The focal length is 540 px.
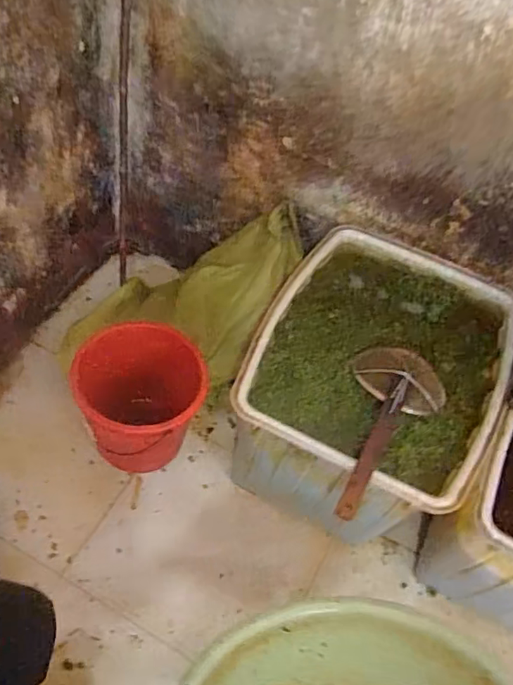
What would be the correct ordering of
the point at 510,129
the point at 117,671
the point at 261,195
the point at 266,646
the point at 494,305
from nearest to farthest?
1. the point at 266,646
2. the point at 117,671
3. the point at 510,129
4. the point at 494,305
5. the point at 261,195

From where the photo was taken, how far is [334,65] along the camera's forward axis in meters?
1.505

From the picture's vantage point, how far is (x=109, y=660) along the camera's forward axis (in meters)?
1.195

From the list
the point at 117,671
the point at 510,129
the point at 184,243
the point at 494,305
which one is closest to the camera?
the point at 117,671

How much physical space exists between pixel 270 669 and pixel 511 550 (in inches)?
25.85

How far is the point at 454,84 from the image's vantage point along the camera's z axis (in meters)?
1.412

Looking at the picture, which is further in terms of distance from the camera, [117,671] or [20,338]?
[20,338]

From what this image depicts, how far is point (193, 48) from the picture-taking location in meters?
1.609

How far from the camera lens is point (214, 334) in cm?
177.3

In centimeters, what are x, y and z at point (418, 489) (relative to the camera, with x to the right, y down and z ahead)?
(33.9, 33.3, 118.8)

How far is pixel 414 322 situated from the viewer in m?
1.514

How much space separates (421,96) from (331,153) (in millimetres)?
248

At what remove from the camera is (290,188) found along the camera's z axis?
171.6 centimetres

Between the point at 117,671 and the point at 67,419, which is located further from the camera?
the point at 67,419

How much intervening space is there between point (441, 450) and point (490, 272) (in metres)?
0.555

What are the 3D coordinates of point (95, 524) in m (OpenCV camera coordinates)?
(-0.459, 0.523, 1.416)

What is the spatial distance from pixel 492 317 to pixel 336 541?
2.372 ft

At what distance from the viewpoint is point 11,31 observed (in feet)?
4.125

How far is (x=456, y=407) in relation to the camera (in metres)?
1.381

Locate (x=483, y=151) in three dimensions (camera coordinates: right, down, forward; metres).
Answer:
(0.496, -0.398, 1.464)

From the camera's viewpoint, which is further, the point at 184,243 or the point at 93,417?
the point at 184,243

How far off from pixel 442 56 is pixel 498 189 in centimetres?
32.2

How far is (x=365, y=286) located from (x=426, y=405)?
0.408 m
